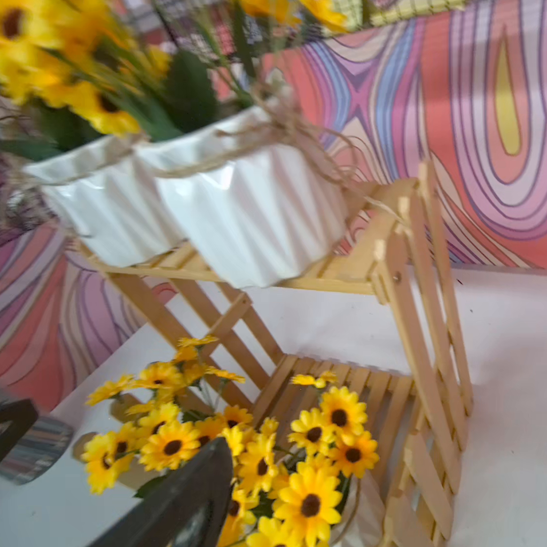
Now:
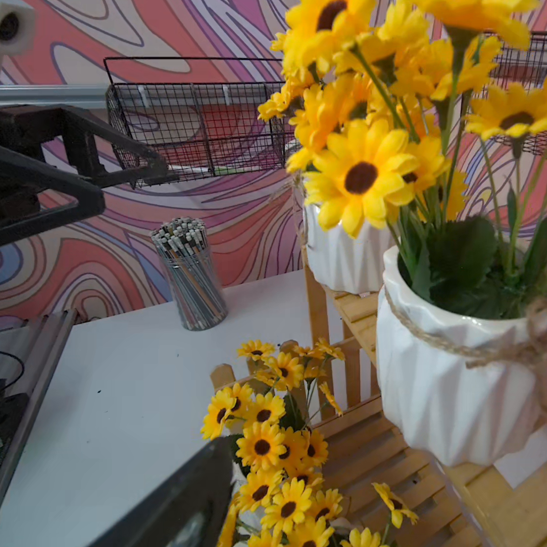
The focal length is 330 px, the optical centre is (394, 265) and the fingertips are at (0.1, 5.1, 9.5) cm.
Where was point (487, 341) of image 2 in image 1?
[237, 130]
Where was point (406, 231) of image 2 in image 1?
[129, 102]
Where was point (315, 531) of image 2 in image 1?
[261, 449]
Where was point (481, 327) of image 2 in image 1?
[226, 124]
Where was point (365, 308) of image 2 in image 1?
[185, 252]
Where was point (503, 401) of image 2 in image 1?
[288, 178]
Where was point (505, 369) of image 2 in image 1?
[270, 153]
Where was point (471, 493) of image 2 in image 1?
[324, 278]
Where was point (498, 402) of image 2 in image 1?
[285, 181]
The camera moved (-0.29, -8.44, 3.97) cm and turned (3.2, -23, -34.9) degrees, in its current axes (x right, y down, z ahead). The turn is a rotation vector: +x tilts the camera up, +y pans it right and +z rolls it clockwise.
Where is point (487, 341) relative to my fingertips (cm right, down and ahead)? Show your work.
Same point in image 1: (237, 130)
Lens distortion: small
Corrected for the turn = (237, 130) rotated by (-3.2, 23, 34.9) degrees = (464, 134)
Shift in y = 134 − 341 = -207 px
Pixels from centre = 134 − 265 = -131 px
Depth = (focal length × move down − pixels from centre × move ahead) / shift = (330 × (-8.44) − (-131) × 3.97) / (-207) = (-2785.2 − (-520.07)) / (-207) = -2265.13 / (-207) = 10.9 cm
Right of the camera = (x − centre x) × depth / focal length = (487 − 394) × 10.9 / 330 = 3.1 cm
Down from the camera = (y − centre y) × depth / focal length = (341 − 265) × 10.9 / 330 = 2.5 cm
Offset = (right, down, depth) − fingertips = (3.1, 2.5, 10.9) − (0.1, 5.1, 9.5) = (3.0, -2.6, 1.4) cm
Between the fingers? no
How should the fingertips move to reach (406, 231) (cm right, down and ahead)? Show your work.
Same point in image 1: (129, 102)
Lens distortion: small
Corrected for the turn = (129, 102) rotated by (-3.2, 23, 34.9) degrees = (403, 79)
Shift in y = 79 − 231 = -152 px
Pixels from centre = 79 − 265 = -186 px
Depth = (focal length × move down − pixels from centre × move ahead) / shift = (330 × (-8.44) − (-186) × 3.97) / (-152) = (-2785.2 − (-738.42)) / (-152) = -2046.78 / (-152) = 13.5 cm
Right of the camera = (x − centre x) × depth / focal length = (406 − 394) × 13.5 / 330 = 0.5 cm
Down from the camera = (y − centre y) × depth / focal length = (231 − 265) × 13.5 / 330 = -1.4 cm
Offset = (right, down, depth) − fingertips = (0.5, -1.4, 13.5) − (0.1, 5.1, 9.5) = (0.4, -6.5, 4.0) cm
Between the fingers? no
